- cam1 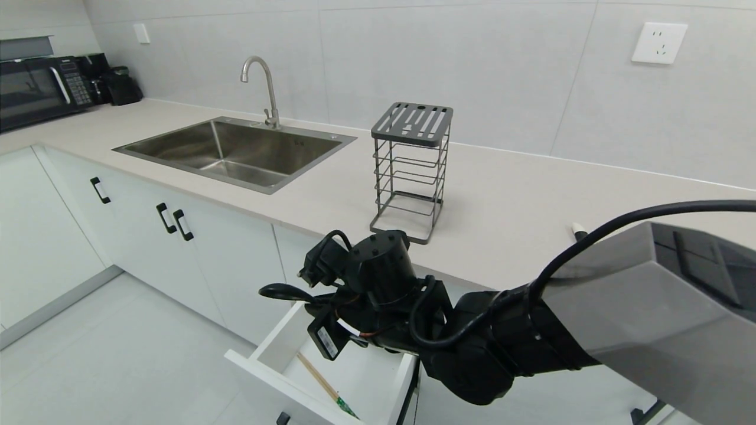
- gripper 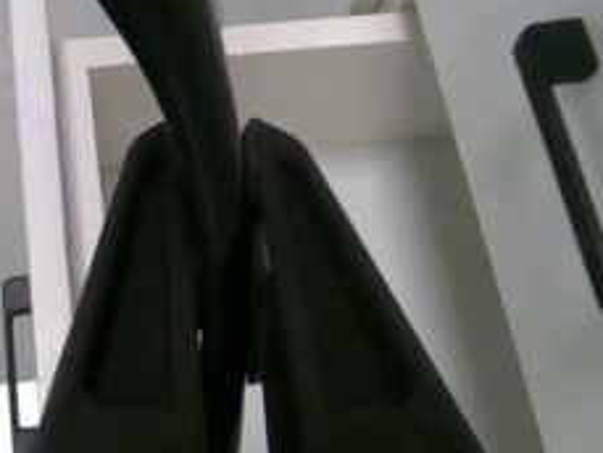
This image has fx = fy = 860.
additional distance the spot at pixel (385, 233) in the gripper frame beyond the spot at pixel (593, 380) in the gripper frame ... 24.2 centimetres
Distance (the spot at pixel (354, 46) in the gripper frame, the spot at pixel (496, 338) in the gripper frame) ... 21.2 centimetres
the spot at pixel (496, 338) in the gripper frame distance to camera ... 55.9 centimetres
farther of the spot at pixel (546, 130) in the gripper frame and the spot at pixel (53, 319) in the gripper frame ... the spot at pixel (53, 319) in the gripper frame
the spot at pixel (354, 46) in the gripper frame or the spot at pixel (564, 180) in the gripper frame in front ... the spot at pixel (564, 180) in the gripper frame
